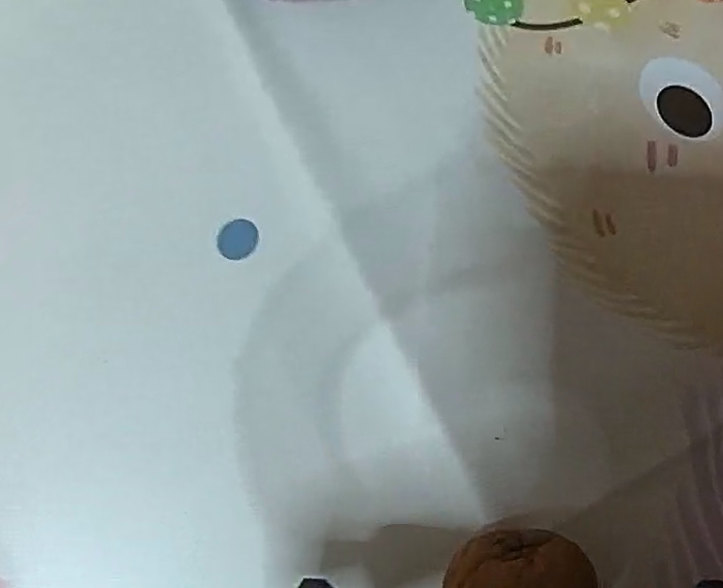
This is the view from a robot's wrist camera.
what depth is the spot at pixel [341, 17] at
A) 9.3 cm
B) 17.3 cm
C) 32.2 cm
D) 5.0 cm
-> B)
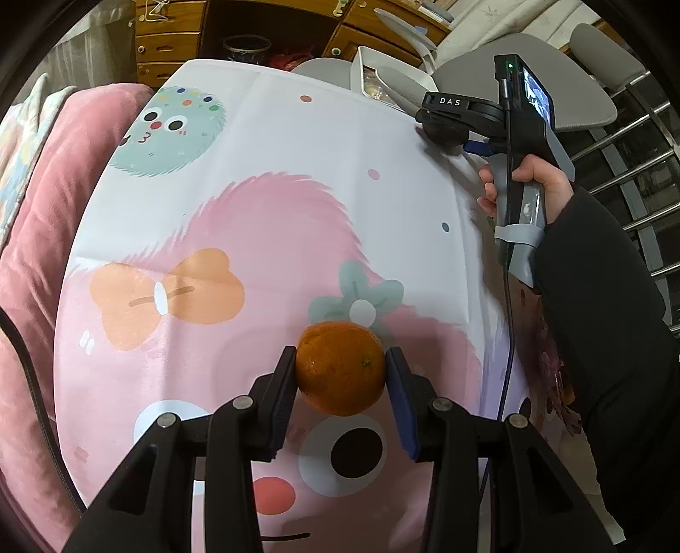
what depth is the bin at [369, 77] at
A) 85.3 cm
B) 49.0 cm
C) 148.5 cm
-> B)
